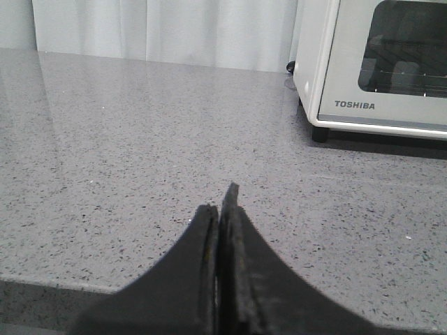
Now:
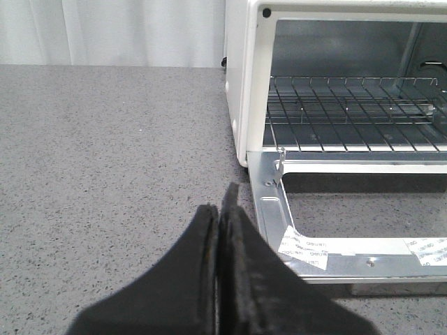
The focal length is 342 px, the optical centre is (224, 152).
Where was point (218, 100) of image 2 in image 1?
[283, 92]
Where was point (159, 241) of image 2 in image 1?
[227, 177]
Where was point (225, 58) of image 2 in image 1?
[290, 62]
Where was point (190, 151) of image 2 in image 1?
[256, 122]
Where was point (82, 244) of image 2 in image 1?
[152, 170]
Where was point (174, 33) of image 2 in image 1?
[243, 36]
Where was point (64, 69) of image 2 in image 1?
[139, 63]
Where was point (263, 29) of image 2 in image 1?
out of view
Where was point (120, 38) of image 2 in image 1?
[193, 38]
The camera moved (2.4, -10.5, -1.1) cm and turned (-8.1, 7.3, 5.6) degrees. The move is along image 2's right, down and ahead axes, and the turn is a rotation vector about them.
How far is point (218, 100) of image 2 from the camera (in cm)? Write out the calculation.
Same point in image 1: (283, 92)
Lens distortion: small
With the camera's turn undone = (283, 92) rotated by (8.1, -7.3, -5.6) degrees = (232, 38)
Parallax in y = 38 − 100 = -62 px
Pixels from centre = 38 − 152 = -114 px
Depth = (focal length × move down − pixels from centre × move ahead) ÷ parallax = (342 × (-10.5) − (-114) × (-1.1)) ÷ (-62) = (-3591 − 125.4) ÷ (-62) = -3716.4 ÷ (-62) = 59.9 cm
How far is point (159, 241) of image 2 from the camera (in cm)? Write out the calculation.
Same point in image 1: (227, 177)
Lens distortion: small
With the camera's turn undone = (227, 177) rotated by (8.1, -7.3, -5.6) degrees = (183, 130)
Parallax in y = 130 − 241 = -111 px
Pixels from centre = 130 − 152 = -22 px
Depth = (focal length × move down − pixels from centre × move ahead) ÷ parallax = (342 × (-10.5) − (-22) × (-1.1)) ÷ (-111) = (-3591 − 24.2) ÷ (-111) = -3615.2 ÷ (-111) = 32.6 cm
